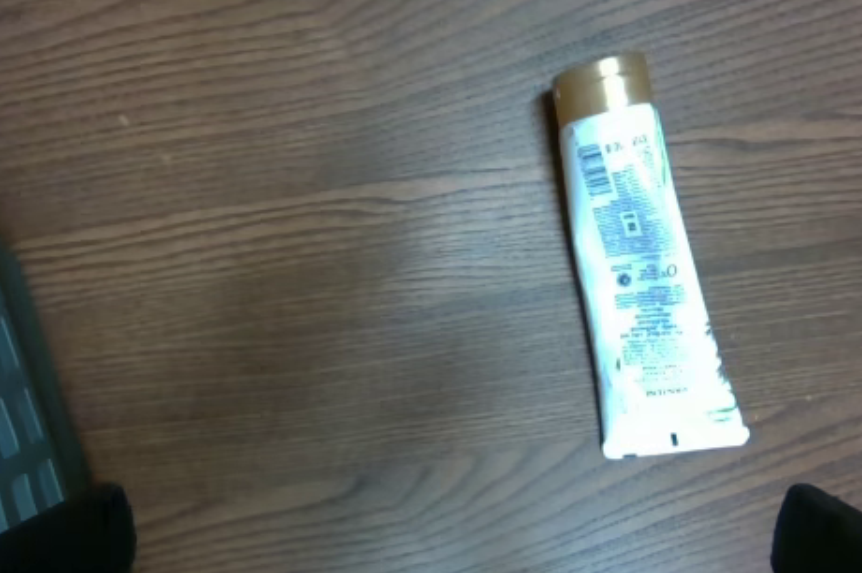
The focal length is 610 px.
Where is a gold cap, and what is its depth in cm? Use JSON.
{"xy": [604, 85], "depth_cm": 29.3}
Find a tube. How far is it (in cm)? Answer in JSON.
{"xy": [668, 401], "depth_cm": 32.0}
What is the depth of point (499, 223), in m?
0.341
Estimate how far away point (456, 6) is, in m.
0.331
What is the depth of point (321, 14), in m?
0.329
